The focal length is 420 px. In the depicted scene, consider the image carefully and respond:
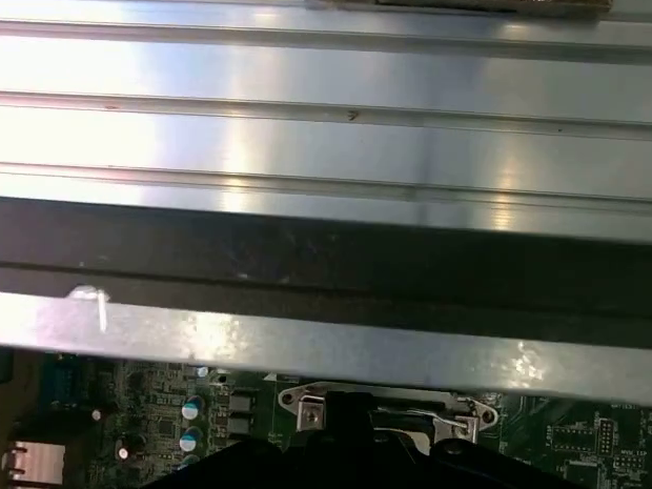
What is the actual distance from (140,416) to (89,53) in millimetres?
191

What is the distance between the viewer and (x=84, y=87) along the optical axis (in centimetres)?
21.8

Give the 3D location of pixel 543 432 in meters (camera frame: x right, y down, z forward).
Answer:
(0.103, 0.090, 0.196)

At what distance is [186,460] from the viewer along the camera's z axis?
0.655ft

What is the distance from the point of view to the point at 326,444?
0.376ft

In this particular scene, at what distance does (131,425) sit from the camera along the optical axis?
0.665ft

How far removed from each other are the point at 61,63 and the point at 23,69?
21 mm

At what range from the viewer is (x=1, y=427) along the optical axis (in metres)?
0.172

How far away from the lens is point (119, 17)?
219mm

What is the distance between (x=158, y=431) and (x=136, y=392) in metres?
0.022

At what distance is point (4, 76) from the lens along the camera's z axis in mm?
219

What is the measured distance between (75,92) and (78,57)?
1.9 centimetres

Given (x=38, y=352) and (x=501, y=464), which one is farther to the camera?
(x=38, y=352)

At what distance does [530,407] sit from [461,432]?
3.6 cm

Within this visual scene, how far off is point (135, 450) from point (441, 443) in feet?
0.527

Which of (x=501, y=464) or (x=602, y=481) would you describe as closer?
(x=501, y=464)

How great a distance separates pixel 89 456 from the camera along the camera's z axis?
19.8 cm

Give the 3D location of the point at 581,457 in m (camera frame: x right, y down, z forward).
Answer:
(0.121, 0.101, 0.195)

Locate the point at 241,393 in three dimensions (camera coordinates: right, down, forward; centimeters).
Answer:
(-4.1, 7.2, 19.8)

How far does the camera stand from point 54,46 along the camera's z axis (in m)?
0.219

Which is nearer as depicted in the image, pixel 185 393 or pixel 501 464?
pixel 501 464
